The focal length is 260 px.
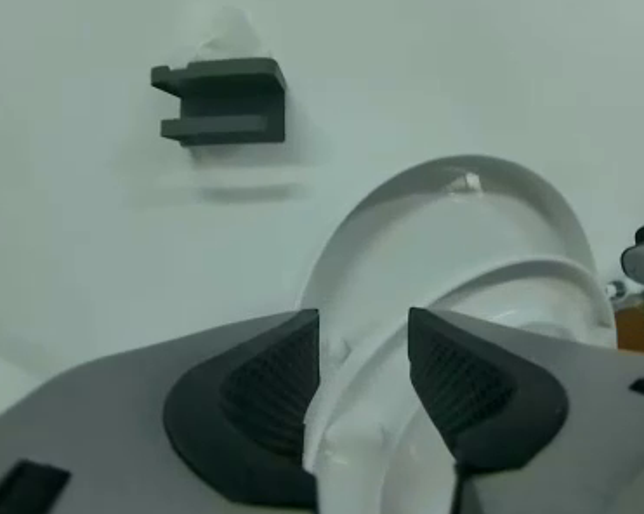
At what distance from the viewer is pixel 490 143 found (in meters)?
0.358

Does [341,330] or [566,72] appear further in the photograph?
[566,72]

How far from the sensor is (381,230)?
227 millimetres

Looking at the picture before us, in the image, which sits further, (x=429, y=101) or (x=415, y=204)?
(x=429, y=101)

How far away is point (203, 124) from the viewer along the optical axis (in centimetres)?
28.6

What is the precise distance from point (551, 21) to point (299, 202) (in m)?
0.633

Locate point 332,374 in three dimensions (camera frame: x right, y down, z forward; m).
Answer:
(0.008, 0.110, 0.247)

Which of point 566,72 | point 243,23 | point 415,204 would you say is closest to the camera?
point 415,204

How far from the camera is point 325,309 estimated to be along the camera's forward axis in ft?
0.760

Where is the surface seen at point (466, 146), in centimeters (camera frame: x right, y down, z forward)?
(23.8, -17.5, 36.2)

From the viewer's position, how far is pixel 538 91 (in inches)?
12.51

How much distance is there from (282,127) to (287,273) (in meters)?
0.229

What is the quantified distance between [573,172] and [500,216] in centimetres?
37.9

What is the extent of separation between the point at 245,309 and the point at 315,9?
506 millimetres

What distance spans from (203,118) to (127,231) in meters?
0.266

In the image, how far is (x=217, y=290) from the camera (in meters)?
0.448

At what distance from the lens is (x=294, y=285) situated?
1.453ft

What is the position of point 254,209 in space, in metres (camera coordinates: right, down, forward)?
(-0.106, -0.071, 0.401)

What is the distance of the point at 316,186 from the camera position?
388 mm

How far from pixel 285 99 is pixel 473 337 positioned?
39.0 centimetres

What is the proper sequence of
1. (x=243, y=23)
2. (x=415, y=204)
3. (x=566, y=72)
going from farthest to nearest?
(x=566, y=72) > (x=243, y=23) > (x=415, y=204)

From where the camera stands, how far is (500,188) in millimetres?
218

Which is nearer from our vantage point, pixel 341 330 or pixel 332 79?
pixel 341 330
